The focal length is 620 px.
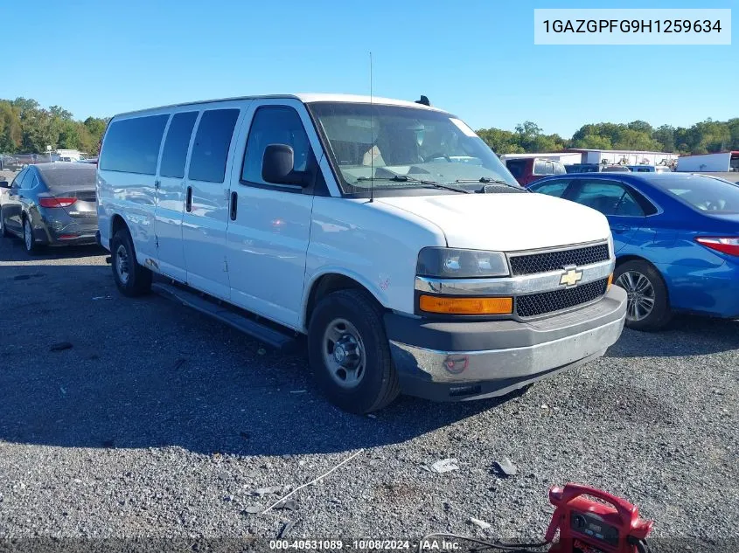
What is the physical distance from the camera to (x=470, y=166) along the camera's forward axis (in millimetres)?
5094

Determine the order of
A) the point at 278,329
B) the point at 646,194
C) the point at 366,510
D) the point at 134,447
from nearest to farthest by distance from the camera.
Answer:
the point at 366,510
the point at 134,447
the point at 278,329
the point at 646,194

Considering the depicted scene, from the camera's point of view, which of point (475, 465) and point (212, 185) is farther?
point (212, 185)

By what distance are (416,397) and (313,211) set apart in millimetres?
1590

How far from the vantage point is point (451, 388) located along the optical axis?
3734 mm

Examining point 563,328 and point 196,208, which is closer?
point 563,328

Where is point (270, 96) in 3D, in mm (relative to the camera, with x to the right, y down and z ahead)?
(-797, -1453, 5035)

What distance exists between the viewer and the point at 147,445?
3.87 meters

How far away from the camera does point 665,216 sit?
6211 millimetres

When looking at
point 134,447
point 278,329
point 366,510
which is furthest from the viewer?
point 278,329

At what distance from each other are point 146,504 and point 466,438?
1.96 m

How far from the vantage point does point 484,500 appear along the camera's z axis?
332cm

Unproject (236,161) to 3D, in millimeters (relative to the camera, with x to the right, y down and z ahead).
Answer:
(-1096, -951, 5145)

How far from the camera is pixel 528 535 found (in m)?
3.01

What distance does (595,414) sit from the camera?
440 centimetres

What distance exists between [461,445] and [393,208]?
1.56 metres

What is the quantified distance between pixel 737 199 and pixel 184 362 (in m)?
5.68

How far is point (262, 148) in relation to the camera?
196 inches

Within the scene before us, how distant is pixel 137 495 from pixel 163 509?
22 cm

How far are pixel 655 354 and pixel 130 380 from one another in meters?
4.56

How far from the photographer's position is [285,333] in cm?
527

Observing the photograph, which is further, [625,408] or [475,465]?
[625,408]

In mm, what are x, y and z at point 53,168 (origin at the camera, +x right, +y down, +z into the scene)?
(-5746, -1974, 11359)
